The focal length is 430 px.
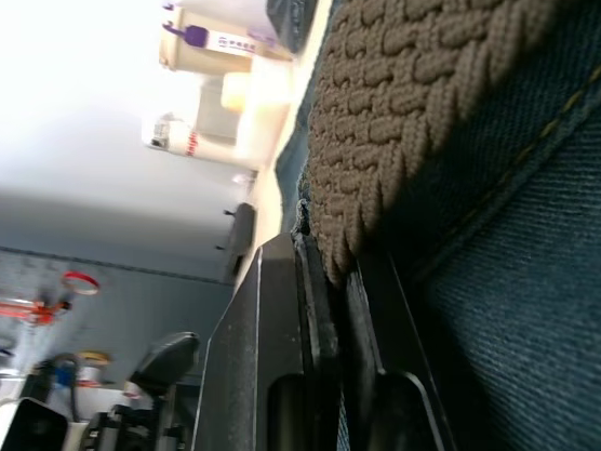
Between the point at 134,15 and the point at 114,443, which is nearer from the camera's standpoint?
the point at 114,443

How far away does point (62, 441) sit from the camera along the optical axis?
0.818 ft

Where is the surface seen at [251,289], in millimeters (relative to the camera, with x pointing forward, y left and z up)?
(69, 8, -10)

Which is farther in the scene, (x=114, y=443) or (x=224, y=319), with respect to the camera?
(x=114, y=443)

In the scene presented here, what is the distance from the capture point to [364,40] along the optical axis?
0.076 metres

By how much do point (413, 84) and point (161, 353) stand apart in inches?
10.27

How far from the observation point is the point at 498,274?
7.4 cm

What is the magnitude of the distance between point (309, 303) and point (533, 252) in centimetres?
3.9

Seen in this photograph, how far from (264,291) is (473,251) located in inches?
1.55

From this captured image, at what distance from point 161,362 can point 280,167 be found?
273 mm

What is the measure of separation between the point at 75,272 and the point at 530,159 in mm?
1093

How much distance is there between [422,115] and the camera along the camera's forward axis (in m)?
0.064

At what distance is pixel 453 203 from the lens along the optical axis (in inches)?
3.11

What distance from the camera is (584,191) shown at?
66mm

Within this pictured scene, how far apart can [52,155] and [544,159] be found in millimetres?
992

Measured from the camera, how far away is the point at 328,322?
0.065m

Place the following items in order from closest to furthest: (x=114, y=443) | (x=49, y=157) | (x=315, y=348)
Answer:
(x=315, y=348) < (x=114, y=443) < (x=49, y=157)

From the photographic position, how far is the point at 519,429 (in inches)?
2.38

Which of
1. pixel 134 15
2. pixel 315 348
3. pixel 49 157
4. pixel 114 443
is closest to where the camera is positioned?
pixel 315 348

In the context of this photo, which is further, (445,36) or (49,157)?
(49,157)

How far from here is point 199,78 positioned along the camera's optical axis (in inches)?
28.96

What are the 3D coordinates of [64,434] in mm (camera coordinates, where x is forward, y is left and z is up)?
(252, 143, -126)

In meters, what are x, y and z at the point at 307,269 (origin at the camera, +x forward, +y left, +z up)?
(0.074, -0.001, -0.008)
